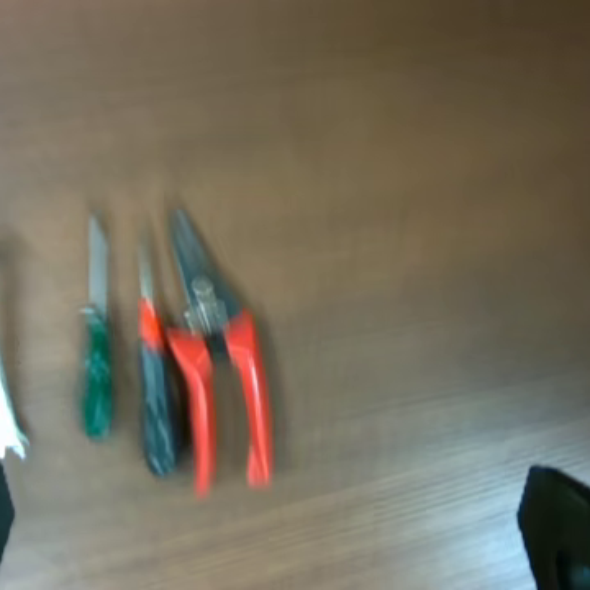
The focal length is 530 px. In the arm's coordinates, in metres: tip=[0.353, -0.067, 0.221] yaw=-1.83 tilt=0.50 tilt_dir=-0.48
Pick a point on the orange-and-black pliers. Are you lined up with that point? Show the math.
Orange-and-black pliers: at (220, 333)
Going straight down, the gripper lands at: (220, 372)
Gap right in the image ≈ 0.000 m
Gap up in the image ≈ 0.024 m
Image right, in the arm's axes = (cos(yaw), sin(yaw)) = (cos(-1.83), sin(-1.83)) = (-0.256, -0.967)
Image up, in the arm's axes = (-sin(yaw), cos(yaw)) = (0.967, -0.256)
Move = gap right · image right + gap up · image up = 0.000 · (-0.256, -0.967) + 0.024 · (0.967, -0.256) = (0.023, -0.006) m
Target = tip + move = (0.353, -0.067) + (0.023, -0.006) = (0.376, -0.073) m
Distance to move = √(0.023² + (-0.006)²) = 0.024 m
Lined up (within 0.02 m)? 0.024 ≥ 0.02, so no
